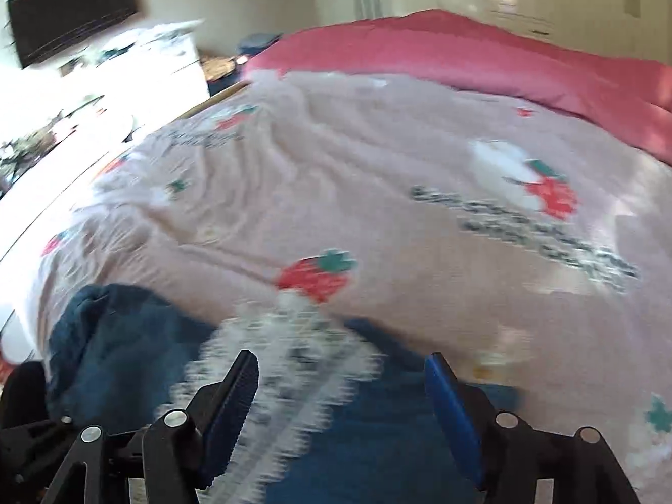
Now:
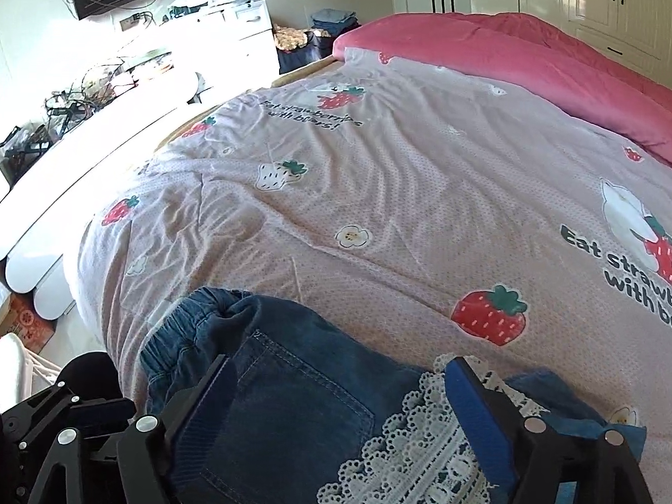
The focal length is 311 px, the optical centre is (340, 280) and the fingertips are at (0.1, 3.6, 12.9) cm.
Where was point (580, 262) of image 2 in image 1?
[430, 215]
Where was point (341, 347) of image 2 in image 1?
[165, 317]
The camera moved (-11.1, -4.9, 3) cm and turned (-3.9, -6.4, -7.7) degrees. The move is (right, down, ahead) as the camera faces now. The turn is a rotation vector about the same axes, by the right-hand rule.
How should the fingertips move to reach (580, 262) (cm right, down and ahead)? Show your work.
In image 1: (430, 215)
Lens distortion: too large to triangulate
Depth ≈ 23.7 cm
Right of the camera ≈ 23.5 cm
Down from the camera ≈ -1.7 cm
From the fingertips = (right, down, depth) − fingertips = (23.5, -1.7, 23.7) − (0.1, 3.6, 12.9) = (23.4, -5.3, 10.8) cm
Between the fingers? no
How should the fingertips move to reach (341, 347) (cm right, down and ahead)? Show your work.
In image 1: (165, 317)
Lens distortion: too large to triangulate
Depth ≈ 19.6 cm
Right of the camera = (x − centre x) × depth ÷ focal length = (341 − 340) × 19.6 ÷ 311 = 0.1 cm
Down from the camera = (y − centre y) × depth ÷ focal length = (347 − 280) × 19.6 ÷ 311 = 4.2 cm
From the fingertips = (right, down, depth) − fingertips = (0.1, 4.2, 19.6) − (0.1, 3.6, 12.9) = (0.0, 0.6, 6.7) cm
Between the fingers? no
